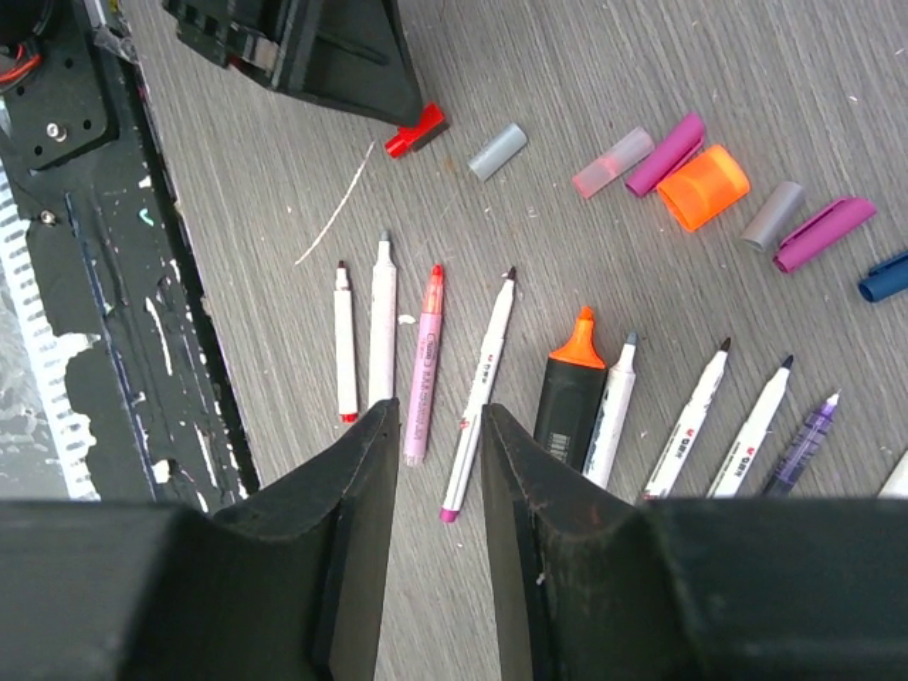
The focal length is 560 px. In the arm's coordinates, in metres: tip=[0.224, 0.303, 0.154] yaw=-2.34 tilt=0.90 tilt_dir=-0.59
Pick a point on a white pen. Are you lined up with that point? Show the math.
White pen: pixel (490, 353)
Going straight down, the gripper lands at: (501, 383)
Error right in the image ≈ -0.004 m
Error up in the image ≈ 0.016 m
Image right, in the arm's axes = (cos(yaw), sin(yaw)) = (cos(-2.34), sin(-2.34)) = (-0.696, -0.718)
Image up, in the arm's axes = (-sin(yaw), cos(yaw)) = (0.718, -0.696)
Move = error right × image right + error up × image up = -0.004 × (-0.696, -0.718) + 0.016 × (0.718, -0.696) = (0.014, -0.008) m
New position = tip + move = (0.224, 0.303) + (0.014, -0.008) = (0.238, 0.295) m
Distance to move = √(0.014² + (-0.008)²) = 0.016 m
Lined up (within 0.02 m)? 0.016 < 0.02, so yes
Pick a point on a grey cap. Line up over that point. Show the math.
Grey cap: pixel (786, 199)
Going straight down, the gripper lands at: (501, 383)
Error right in the image ≈ 0.129 m
Error up in the image ≈ 0.084 m
Image right, in the arm's axes = (cos(yaw), sin(yaw)) = (cos(-2.34), sin(-2.34)) = (-0.696, -0.718)
Image up, in the arm's axes = (-sin(yaw), cos(yaw)) = (0.718, -0.696)
Move = error right × image right + error up × image up = 0.129 × (-0.696, -0.718) + 0.084 × (0.718, -0.696) = (-0.029, -0.151) m
New position = tip + move = (0.224, 0.303) + (-0.029, -0.151) = (0.195, 0.152) m
Distance to move = √((-0.029)² + (-0.151)²) = 0.154 m
Lined up before moving (within 0.02 m)? 0.154 ≥ 0.02, so no
